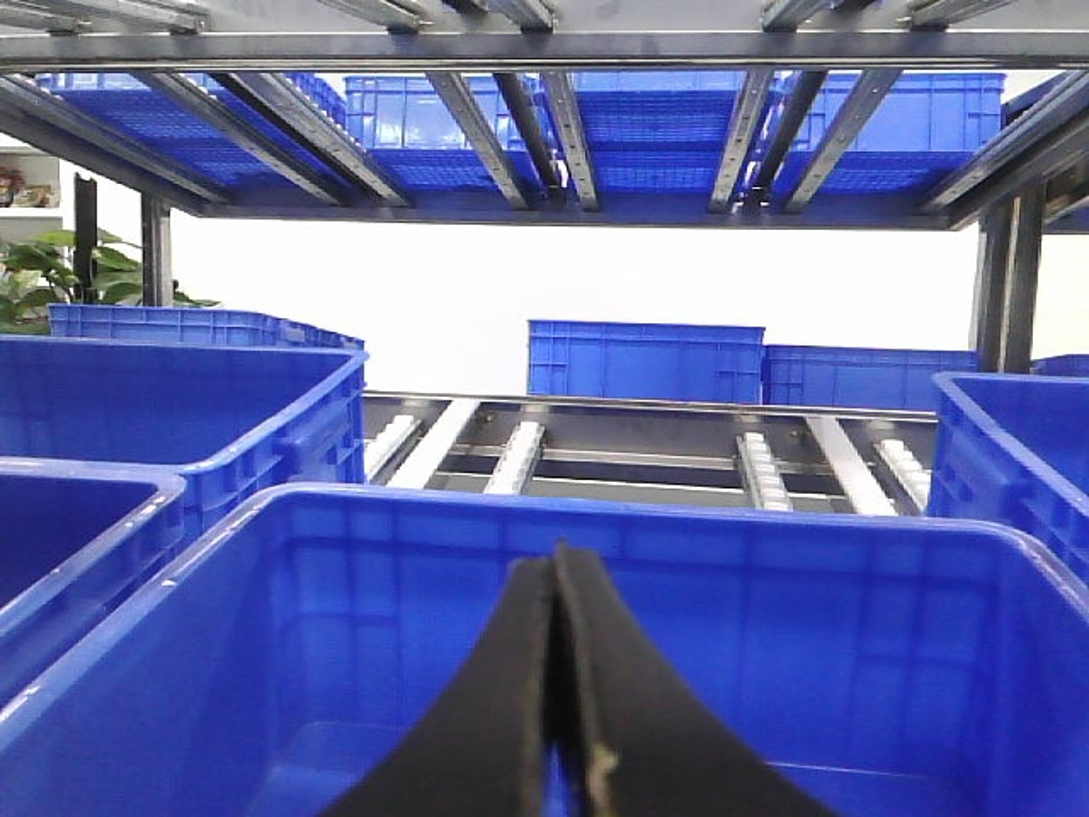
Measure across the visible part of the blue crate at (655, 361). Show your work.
True size ≈ 43.2 cm
Edge pixels: (530, 357), (760, 365)
Size in pixels = √((760 - 530)² + (365 - 357)²) = 230 px
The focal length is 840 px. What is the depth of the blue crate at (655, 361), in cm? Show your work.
Depth = focal length × true size / size in pixels = 840 × 43.2 / 230 = 157.8 cm
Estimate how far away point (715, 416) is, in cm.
117.3
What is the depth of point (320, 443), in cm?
69.4
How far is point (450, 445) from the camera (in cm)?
103.4
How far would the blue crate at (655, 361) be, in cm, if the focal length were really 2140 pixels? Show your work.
Depth = focal length × true size / size in pixels = 2140 × 43.2 / 230 = 401.9 cm
